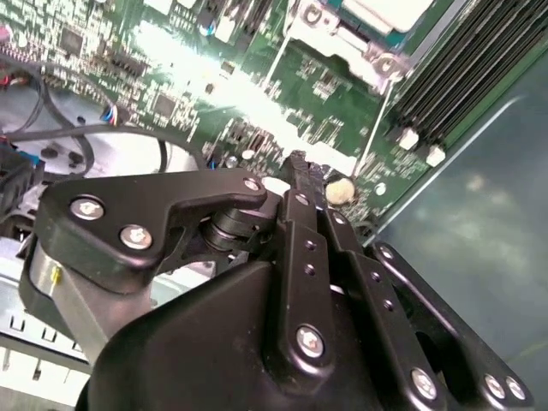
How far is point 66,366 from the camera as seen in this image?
0.22 m

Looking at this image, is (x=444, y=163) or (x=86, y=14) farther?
(x=444, y=163)

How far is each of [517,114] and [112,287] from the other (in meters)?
0.20

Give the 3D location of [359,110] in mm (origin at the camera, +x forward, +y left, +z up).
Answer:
(199, -51, 55)

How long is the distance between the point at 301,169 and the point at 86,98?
0.15m

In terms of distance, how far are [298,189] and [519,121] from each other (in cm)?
13.0

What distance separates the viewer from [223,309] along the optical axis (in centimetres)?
6.9

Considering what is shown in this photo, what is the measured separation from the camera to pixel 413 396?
6.2 cm

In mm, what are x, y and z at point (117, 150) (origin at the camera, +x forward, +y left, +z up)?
(238, 109, 38)

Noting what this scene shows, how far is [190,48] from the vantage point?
7.28 inches

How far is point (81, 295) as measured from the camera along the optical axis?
66mm

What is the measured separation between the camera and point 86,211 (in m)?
0.07

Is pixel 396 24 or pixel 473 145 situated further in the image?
pixel 473 145

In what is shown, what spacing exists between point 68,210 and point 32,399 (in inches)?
22.71

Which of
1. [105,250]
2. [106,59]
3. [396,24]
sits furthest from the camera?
[106,59]

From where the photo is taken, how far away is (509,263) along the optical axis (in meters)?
0.18

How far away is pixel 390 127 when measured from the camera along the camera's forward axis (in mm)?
188

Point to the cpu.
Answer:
[385, 9]

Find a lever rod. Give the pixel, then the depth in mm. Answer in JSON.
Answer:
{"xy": [374, 129], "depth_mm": 204}
